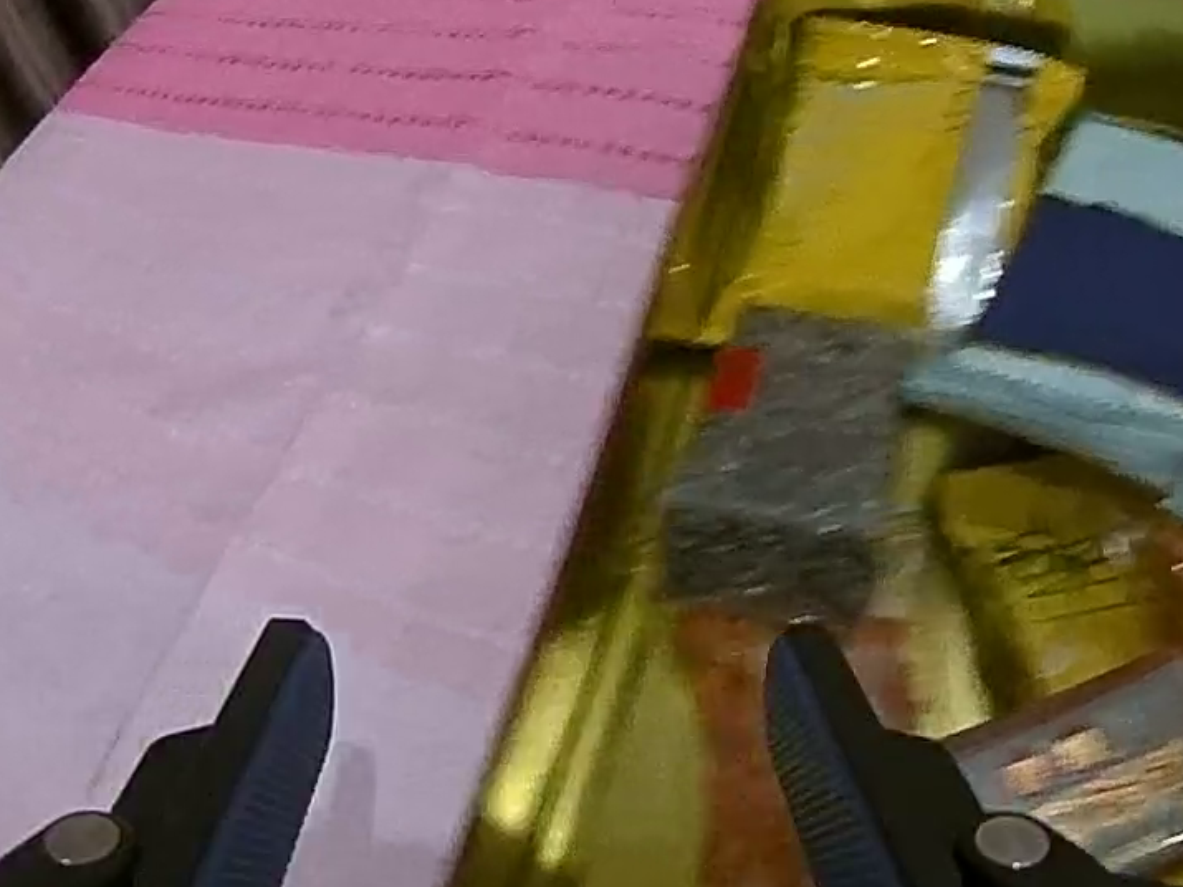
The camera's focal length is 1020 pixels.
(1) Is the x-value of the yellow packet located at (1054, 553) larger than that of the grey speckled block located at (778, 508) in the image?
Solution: yes
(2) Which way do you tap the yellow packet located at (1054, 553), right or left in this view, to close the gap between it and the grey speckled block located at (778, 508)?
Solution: left
